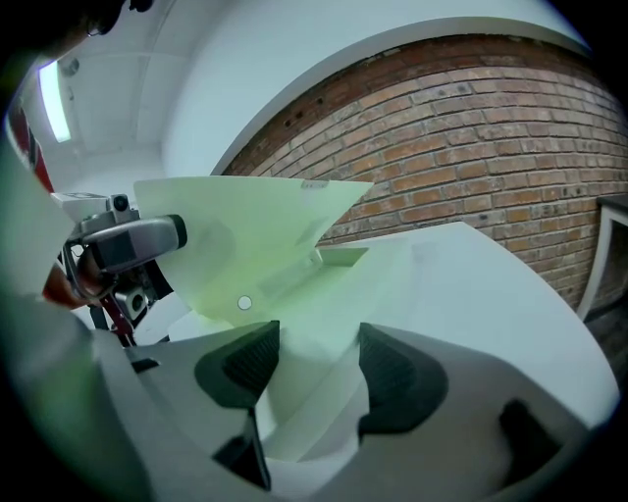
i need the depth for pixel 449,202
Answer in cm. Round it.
Somewhere near 41 cm.

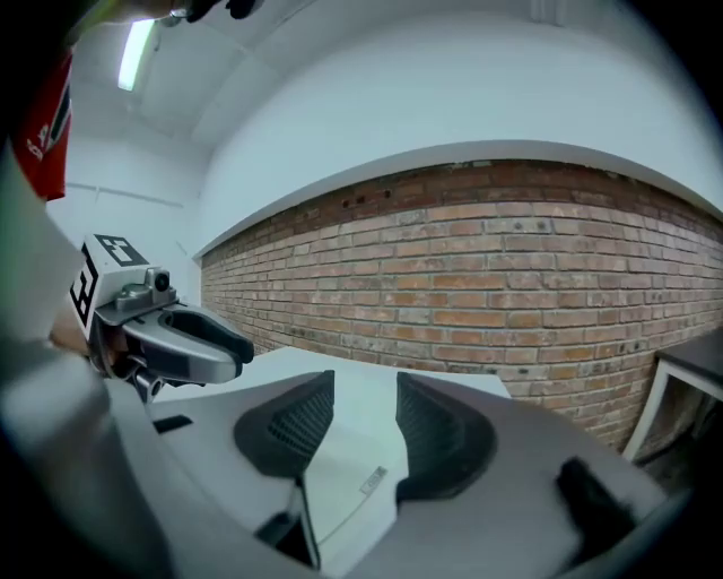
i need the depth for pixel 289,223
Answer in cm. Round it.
Somewhere near 89 cm.

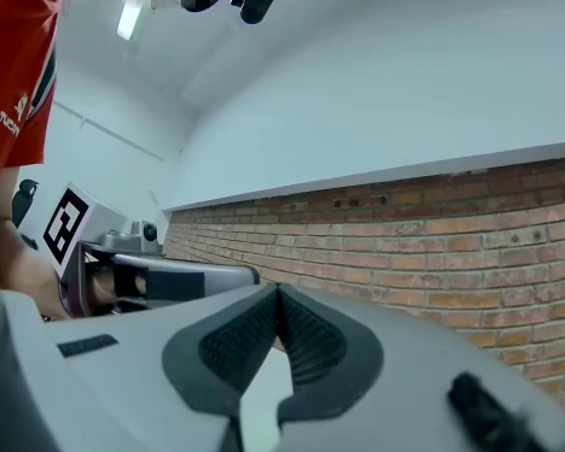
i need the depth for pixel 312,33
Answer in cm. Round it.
Somewhere near 110 cm.

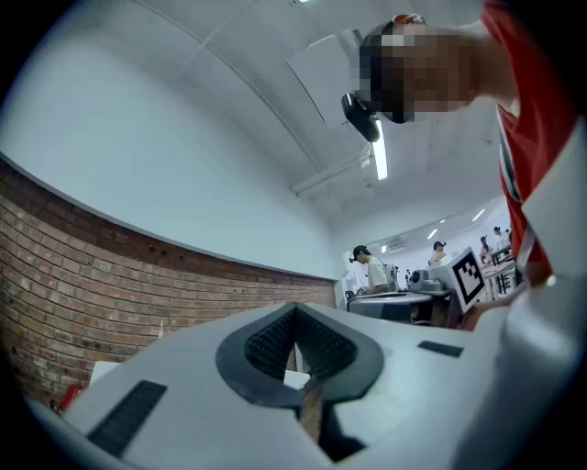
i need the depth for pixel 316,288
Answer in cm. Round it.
Somewhere near 233 cm.

